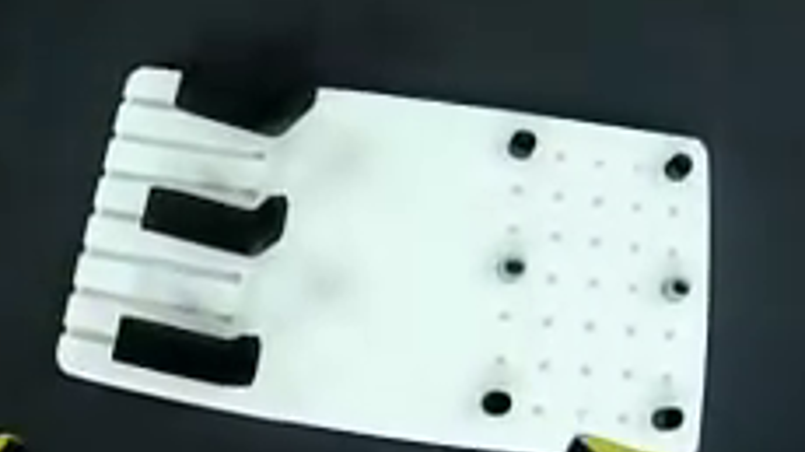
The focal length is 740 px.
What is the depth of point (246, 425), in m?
0.314
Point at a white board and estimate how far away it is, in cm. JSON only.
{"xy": [390, 317], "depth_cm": 32.1}
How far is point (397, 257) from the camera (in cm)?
33.0
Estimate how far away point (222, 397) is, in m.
0.313
